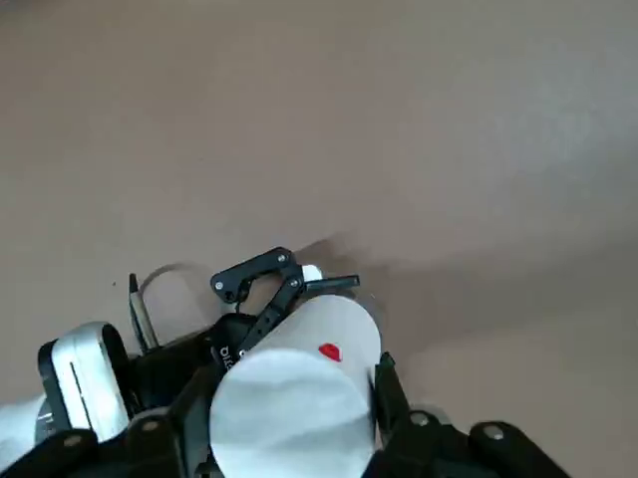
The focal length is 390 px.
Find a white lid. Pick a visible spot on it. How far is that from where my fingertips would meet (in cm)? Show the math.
Where the fingertips would meet: pixel (299, 375), depth ≈ 15.6 cm
White lid: pixel (299, 384), depth ≈ 12.4 cm
Ahead = object depth - fingertip depth = 12.4 - 15.6 = -3.2 cm
Right of the fingertips ≈ 0.2 cm
Down from the fingertips ≈ -0.8 cm
Total distance = sqrt(ahead^2 + right^2 + down^2) = sqrt((-3.2)^2 + 0.2^2 + (-0.8)^2) = 3.3 cm
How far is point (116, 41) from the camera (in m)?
0.348
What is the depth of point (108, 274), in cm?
35.1
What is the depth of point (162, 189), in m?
0.340
